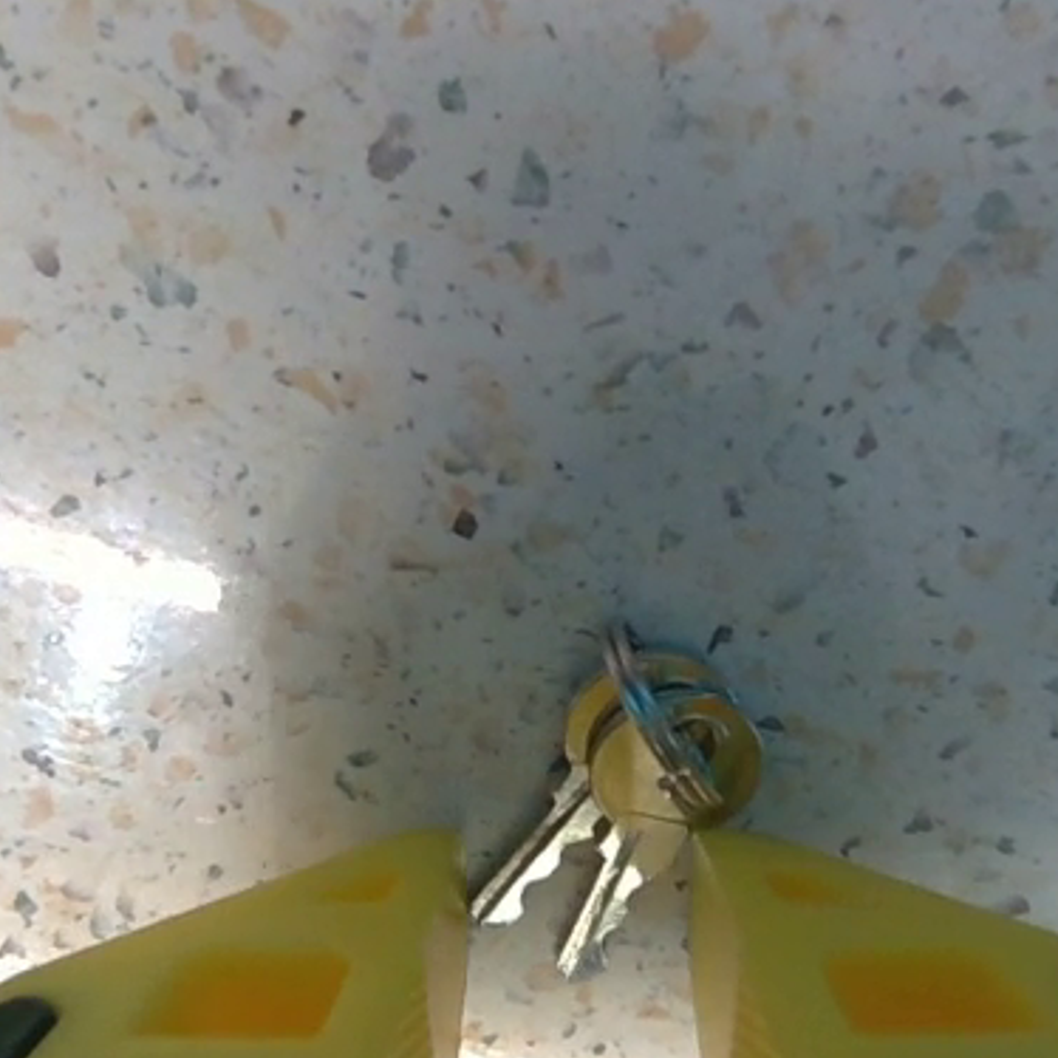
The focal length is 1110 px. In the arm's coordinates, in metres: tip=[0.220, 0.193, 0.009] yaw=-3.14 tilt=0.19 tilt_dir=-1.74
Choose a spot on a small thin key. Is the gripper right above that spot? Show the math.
Small thin key: pixel (572, 816)
Where the gripper would land: (577, 877)
Gap right in the picture ≈ -0.001 m
Gap up in the picture ≈ 0.006 m
Picture right, in the arm's axes = (cos(yaw), sin(yaw)) = (cos(-3.14), sin(-3.14)) = (-1.000, -0.002)
Picture up, in the arm's axes = (-sin(yaw), cos(yaw)) = (0.002, -1.000)
Move = gap right × picture right + gap up × picture up = -0.001 × (-1.000, -0.002) + 0.006 × (0.002, -1.000) = (0.001, -0.006) m
New position = tip + move = (0.220, 0.193) + (0.001, -0.006) = (0.221, 0.187) m
Length of the move = √(0.001² + (-0.006)²) = 0.006 m
Lined up (within 0.02 m)? 0.006 < 0.02, so yes
